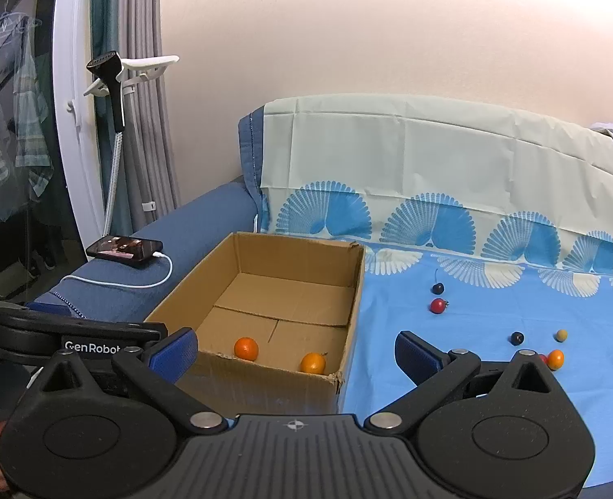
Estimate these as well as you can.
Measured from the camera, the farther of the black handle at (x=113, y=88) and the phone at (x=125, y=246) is the black handle.
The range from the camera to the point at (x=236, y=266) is 67.0 centimetres.
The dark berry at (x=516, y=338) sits 47.0 centimetres from the camera.
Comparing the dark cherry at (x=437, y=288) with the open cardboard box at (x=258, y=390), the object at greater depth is the dark cherry.
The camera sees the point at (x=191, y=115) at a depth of 104.3 centimetres.
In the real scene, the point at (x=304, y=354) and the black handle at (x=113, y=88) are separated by 88.5 centimetres, point to point.
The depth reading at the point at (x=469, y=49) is 69.7 centimetres.
